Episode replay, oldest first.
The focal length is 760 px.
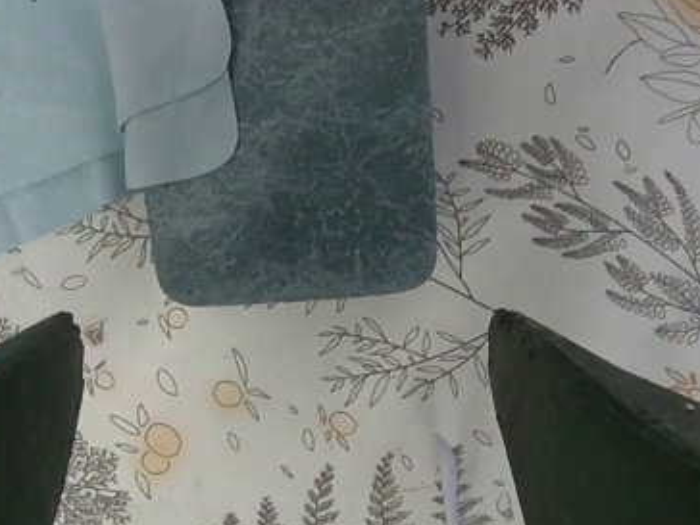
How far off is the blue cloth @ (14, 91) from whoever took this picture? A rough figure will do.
Depth: 19 cm.
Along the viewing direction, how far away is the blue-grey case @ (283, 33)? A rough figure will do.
About 16 cm.
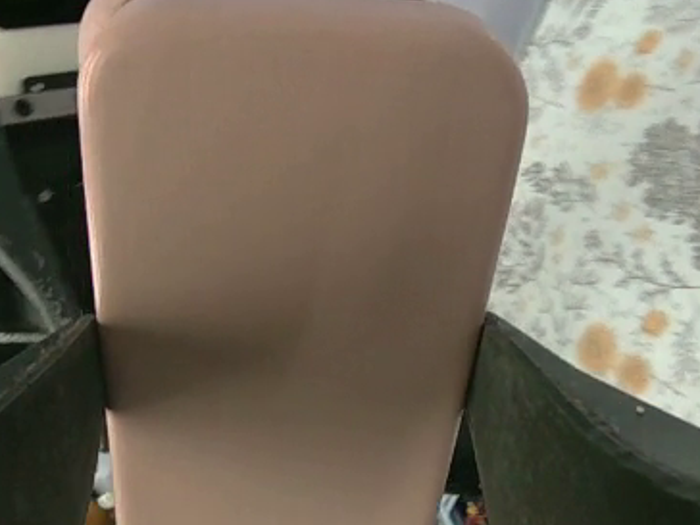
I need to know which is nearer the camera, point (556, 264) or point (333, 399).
Pretty sure it's point (333, 399).
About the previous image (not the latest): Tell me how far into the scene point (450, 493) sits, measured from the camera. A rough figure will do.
Roughly 22 cm.
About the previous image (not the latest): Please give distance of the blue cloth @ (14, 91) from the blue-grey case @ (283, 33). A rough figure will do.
That's roughly 8 cm.
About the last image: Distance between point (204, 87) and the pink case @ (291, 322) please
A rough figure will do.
The distance is about 4 cm.
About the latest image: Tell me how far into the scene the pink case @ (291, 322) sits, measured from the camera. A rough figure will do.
It's 13 cm away.
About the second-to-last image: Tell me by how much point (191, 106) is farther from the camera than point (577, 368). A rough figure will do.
Roughly 5 cm farther from the camera.
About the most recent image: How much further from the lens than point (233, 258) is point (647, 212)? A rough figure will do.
Looks like 44 cm.
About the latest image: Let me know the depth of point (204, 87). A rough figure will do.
About 11 cm from the camera.
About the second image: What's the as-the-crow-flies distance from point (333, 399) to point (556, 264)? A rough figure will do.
Roughly 53 cm.
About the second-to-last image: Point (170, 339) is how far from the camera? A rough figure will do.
Looks like 21 cm.
